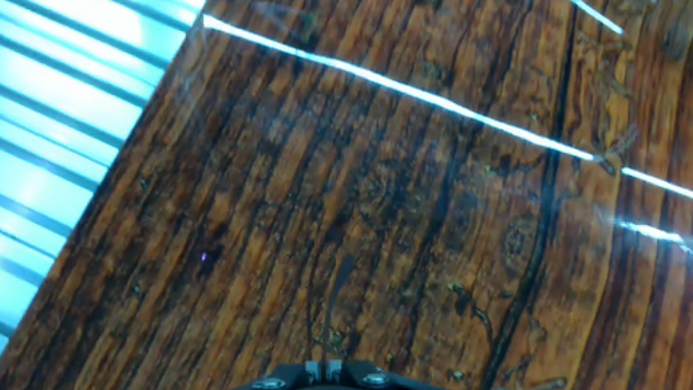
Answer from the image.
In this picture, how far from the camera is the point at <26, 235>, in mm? 451
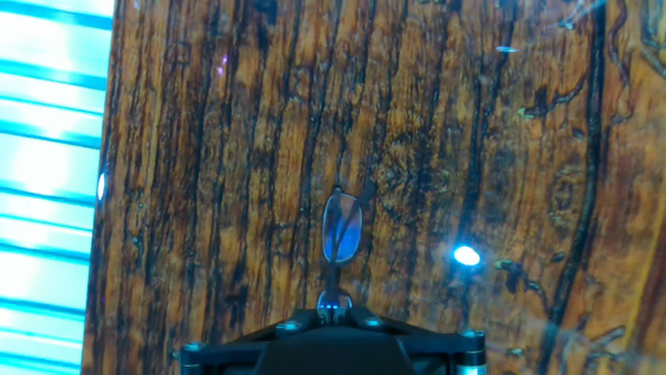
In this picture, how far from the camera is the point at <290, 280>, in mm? 330
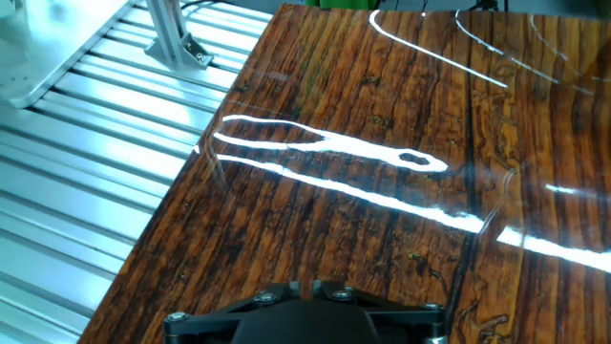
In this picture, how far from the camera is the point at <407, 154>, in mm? 529
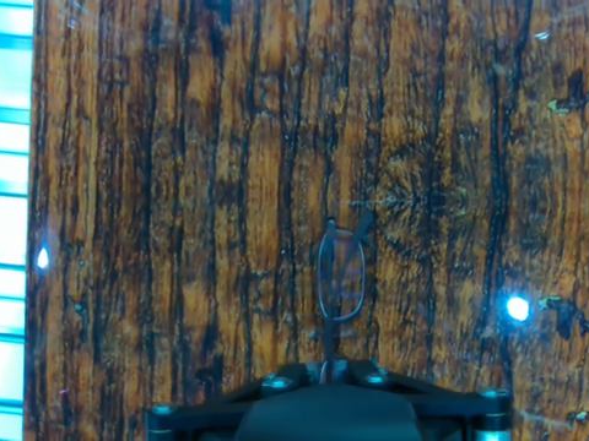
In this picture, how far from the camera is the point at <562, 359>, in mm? 291
